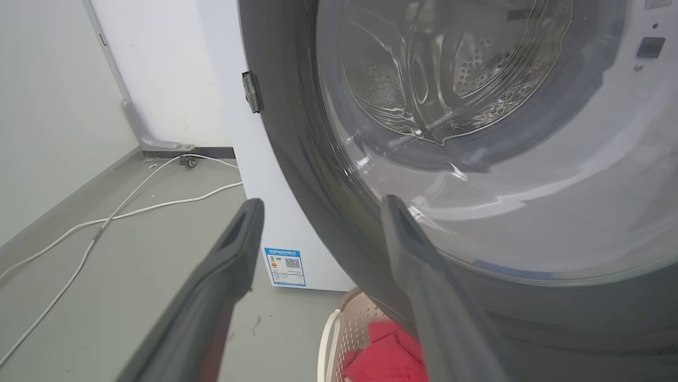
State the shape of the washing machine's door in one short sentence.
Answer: The door is round.
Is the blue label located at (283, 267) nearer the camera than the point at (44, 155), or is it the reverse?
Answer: the blue label located at (283, 267)
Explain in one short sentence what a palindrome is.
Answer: A palindrome is a word or phrase that reads the same forwards and backwards.
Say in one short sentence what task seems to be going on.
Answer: A gripper seems to be handling laundry at a washing machine.
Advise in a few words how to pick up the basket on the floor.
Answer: Lift it by its handle.
